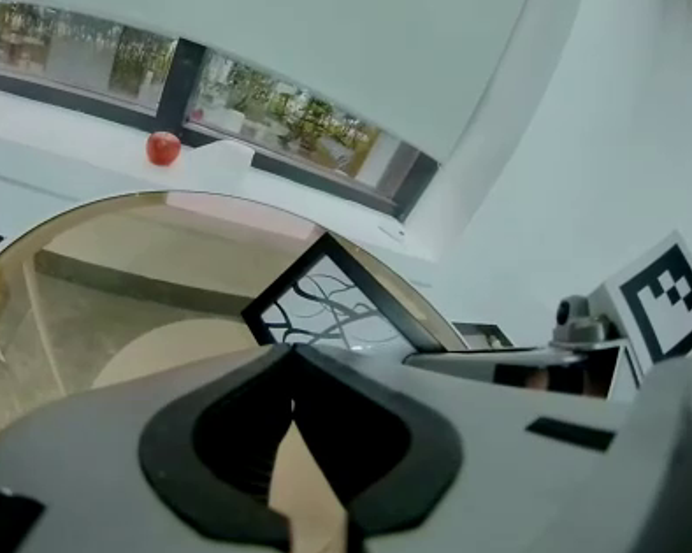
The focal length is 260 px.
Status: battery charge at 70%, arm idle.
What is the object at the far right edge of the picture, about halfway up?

It is a white panel bearing a black and white square fiducial marker.

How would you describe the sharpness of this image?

Somewhat soft and blurry.

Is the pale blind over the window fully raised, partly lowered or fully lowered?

Partly lowered.

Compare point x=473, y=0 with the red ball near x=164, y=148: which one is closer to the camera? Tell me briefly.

That would be the red ball near x=164, y=148.

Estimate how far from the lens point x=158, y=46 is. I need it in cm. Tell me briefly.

Roughly 46.5 centimeters from the viewpoint.

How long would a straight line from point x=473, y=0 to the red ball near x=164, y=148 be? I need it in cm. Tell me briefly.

Best guess: 98.4 centimeters.

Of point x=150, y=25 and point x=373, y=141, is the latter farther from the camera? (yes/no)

Yes

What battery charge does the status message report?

The reported battery charge is 70%.

